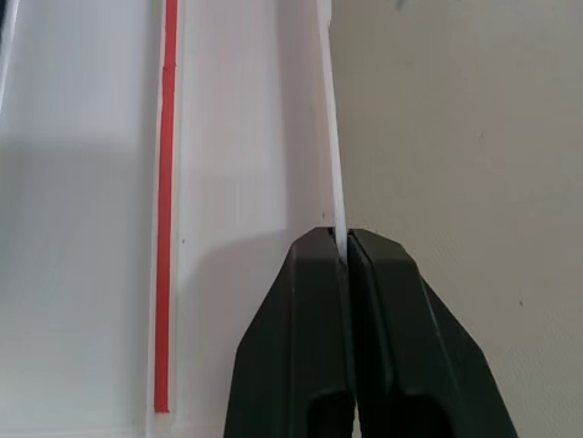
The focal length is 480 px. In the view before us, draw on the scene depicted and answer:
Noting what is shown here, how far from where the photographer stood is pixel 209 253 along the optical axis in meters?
0.113

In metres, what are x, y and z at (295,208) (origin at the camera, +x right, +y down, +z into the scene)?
(0.001, -0.003, 0.117)

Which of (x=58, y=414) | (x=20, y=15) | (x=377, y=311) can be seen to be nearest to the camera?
(x=377, y=311)

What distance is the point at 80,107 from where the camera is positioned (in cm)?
12.2

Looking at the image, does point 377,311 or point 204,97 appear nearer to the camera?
point 377,311

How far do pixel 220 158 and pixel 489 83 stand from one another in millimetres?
75

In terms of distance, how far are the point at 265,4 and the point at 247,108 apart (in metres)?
0.035

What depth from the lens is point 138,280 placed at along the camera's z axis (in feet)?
0.361

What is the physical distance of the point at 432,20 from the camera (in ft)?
0.437

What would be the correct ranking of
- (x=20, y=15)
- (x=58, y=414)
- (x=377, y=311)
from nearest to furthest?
(x=377, y=311) < (x=58, y=414) < (x=20, y=15)

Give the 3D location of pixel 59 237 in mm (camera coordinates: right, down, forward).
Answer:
(-53, 4, 113)

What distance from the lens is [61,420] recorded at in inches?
3.98

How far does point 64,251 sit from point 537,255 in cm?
11.0

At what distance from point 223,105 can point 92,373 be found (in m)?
0.070

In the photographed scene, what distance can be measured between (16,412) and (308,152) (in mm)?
87

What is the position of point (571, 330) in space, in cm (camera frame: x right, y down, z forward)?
(6.3, 2.5, 10.7)

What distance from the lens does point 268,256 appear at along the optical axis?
112 millimetres

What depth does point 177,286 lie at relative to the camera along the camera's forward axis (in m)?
0.110

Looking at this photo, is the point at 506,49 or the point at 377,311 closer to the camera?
the point at 377,311

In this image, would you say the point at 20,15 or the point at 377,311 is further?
the point at 20,15

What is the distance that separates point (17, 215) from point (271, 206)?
59 millimetres

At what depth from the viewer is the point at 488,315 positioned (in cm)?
10.8

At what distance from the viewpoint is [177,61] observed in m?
0.128
